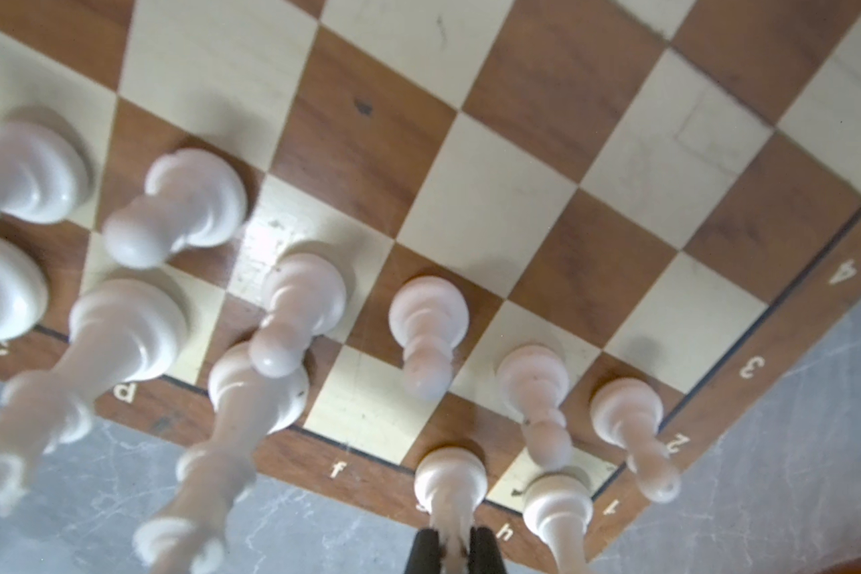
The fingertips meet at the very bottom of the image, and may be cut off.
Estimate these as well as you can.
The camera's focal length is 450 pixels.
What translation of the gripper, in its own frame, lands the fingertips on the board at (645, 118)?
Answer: 0.035 m right, 0.078 m up, 0.022 m forward
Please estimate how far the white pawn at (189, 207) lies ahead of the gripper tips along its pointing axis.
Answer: 0.009 m
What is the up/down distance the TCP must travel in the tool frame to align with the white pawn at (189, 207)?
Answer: 0.067 m up
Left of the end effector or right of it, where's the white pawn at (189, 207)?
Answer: Left
